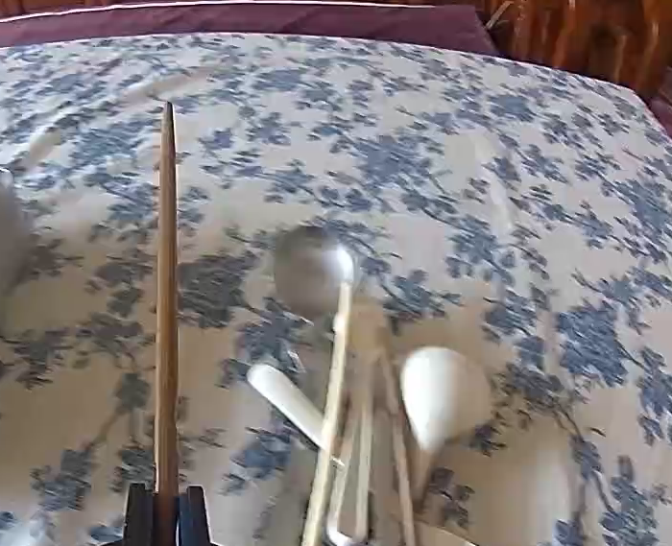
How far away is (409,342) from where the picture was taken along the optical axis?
0.316 meters

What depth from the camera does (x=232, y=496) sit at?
0.778 feet

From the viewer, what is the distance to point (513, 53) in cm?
99.9

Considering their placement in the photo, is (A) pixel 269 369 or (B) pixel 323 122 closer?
(A) pixel 269 369

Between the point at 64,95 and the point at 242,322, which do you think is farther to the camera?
the point at 64,95

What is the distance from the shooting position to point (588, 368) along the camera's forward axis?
0.313m

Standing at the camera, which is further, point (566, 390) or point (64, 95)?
point (64, 95)

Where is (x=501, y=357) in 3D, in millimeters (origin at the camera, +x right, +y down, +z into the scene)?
(92, 42, 313)

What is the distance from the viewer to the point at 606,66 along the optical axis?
87.6 cm

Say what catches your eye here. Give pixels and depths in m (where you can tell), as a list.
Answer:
- brown chopstick (168, 288)
- purple cushioned wooden bench (168, 20): 1.087 m
- metal spoon (314, 263): 0.306 m

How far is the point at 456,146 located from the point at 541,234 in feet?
0.395

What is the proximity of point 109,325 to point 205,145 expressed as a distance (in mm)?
204

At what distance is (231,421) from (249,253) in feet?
0.406

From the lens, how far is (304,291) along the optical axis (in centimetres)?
30.2

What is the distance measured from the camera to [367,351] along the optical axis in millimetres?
280

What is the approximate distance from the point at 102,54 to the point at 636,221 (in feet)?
1.930

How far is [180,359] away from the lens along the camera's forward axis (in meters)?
0.292

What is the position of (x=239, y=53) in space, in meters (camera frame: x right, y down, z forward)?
(-0.094, -0.247, 0.626)
